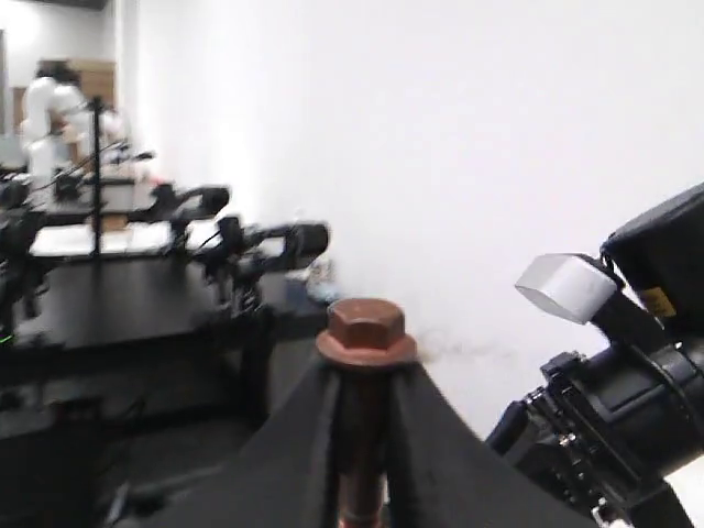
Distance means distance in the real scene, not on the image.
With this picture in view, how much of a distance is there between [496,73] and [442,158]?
0.163 metres

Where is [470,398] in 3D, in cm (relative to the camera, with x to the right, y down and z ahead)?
(19.5, 26.3, 90.5)

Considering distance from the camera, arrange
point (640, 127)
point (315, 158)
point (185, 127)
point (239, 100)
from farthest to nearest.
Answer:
point (185, 127)
point (239, 100)
point (315, 158)
point (640, 127)

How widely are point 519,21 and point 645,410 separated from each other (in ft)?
2.178

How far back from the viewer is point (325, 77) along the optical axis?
3.953 feet

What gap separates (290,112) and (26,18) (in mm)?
2478

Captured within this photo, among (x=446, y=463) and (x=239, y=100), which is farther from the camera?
(x=239, y=100)

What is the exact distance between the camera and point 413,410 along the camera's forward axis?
0.091 meters

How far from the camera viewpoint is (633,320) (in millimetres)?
261

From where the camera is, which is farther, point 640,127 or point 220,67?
point 220,67

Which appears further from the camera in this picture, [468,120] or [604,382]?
[468,120]

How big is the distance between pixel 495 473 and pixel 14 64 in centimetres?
356.7

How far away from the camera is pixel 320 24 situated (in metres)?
1.201

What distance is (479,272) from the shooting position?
0.865 meters

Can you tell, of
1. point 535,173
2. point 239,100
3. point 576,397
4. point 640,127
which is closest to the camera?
point 576,397

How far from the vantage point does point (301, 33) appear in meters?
1.272

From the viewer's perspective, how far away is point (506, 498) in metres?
0.067

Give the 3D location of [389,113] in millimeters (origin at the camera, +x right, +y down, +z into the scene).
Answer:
(70, -240, 1028)

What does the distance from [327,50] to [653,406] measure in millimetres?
1078

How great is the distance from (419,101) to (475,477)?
0.935 m

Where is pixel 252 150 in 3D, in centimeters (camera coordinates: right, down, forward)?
(-28.5, -25.6, 154.0)

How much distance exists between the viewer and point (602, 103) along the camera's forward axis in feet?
2.256

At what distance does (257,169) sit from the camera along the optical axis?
1517 millimetres
